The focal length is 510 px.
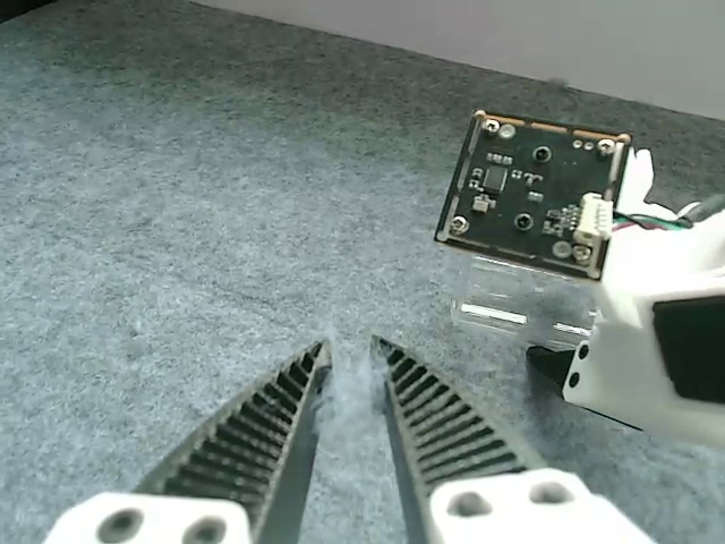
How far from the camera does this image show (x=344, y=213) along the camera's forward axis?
0.974 ft

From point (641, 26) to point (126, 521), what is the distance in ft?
1.438

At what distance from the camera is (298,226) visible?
0.287m

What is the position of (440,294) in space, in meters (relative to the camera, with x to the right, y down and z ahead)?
(0.039, 0.011, 0.258)

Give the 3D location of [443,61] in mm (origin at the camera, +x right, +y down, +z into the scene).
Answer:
(68, -178, 432)

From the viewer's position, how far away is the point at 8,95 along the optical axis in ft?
1.188

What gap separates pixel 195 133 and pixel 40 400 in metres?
0.199

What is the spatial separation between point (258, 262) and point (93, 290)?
7.9cm

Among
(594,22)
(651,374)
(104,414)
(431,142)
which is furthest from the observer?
(594,22)

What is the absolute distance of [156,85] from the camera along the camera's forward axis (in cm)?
38.1

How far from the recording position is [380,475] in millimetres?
196

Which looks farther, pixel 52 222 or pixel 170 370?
pixel 52 222

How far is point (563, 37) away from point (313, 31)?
21.2 centimetres

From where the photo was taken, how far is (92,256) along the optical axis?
26.3 cm

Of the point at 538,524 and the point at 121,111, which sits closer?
the point at 538,524

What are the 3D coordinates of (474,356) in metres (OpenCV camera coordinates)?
(0.051, 0.038, 0.235)

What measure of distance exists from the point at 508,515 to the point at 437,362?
15.9 cm

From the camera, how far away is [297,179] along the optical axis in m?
0.316

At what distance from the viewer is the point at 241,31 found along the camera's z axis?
1.481 ft

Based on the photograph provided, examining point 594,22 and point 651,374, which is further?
point 594,22

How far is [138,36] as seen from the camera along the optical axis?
17.08 inches

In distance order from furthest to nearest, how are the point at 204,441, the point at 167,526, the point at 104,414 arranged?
1. the point at 104,414
2. the point at 204,441
3. the point at 167,526

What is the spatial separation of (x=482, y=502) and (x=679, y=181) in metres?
0.332
